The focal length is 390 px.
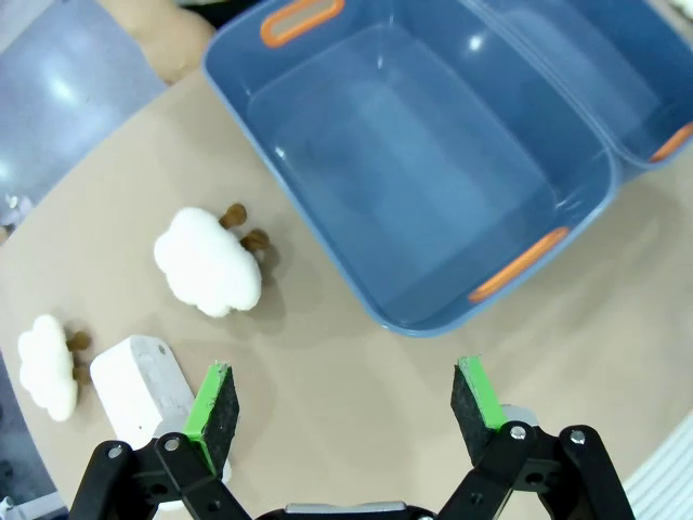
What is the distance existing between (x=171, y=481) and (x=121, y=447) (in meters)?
0.016

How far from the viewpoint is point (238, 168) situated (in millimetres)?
342

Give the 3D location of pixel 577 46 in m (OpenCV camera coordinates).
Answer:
(0.256, -0.243, 0.332)

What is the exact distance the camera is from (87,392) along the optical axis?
322 millimetres

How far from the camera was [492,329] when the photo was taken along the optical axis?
0.986 ft

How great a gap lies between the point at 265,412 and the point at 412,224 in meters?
0.196

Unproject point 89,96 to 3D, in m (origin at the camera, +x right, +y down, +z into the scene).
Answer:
(-1.128, -0.741, 1.350)

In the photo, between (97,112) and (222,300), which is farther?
(97,112)

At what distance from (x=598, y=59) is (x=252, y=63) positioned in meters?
0.365

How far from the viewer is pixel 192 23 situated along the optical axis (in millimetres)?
364

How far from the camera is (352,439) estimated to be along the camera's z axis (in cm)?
29.7

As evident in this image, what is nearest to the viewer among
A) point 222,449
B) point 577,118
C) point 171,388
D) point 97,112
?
point 222,449

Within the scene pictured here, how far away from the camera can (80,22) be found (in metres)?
1.468

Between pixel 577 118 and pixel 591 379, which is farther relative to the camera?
pixel 591 379

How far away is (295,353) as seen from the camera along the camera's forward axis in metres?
0.312

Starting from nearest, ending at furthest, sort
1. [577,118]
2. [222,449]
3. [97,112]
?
[222,449]
[577,118]
[97,112]

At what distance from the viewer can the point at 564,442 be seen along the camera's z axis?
0.087 metres

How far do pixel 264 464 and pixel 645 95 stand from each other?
21.06 inches

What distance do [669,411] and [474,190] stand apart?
29.5cm

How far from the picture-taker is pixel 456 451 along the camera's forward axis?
0.287m

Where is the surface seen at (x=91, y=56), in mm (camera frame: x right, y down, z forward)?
(-1216, -997, 1400)

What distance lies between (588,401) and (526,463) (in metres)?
0.260
